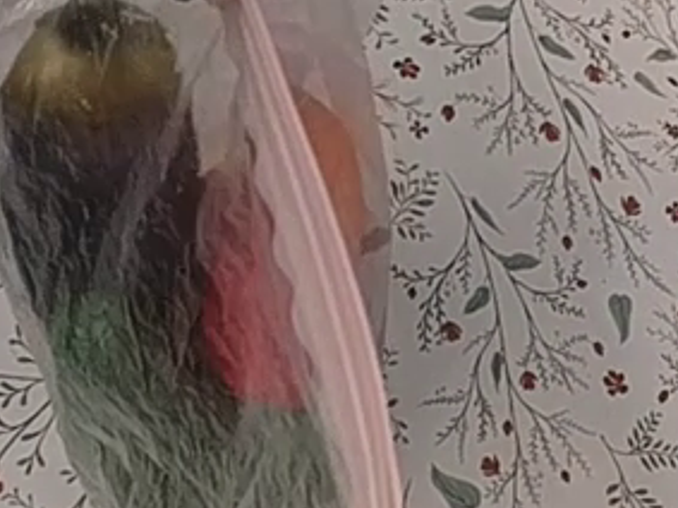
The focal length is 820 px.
The distance between the lens and the surface at 557,449 is 43.9 cm.
Ranking the surface at 614,394 and the surface at 374,490 by depth, the farther comes out as the surface at 614,394.
Of the pair the surface at 401,437 and the surface at 497,77, the one farther out is the surface at 497,77.
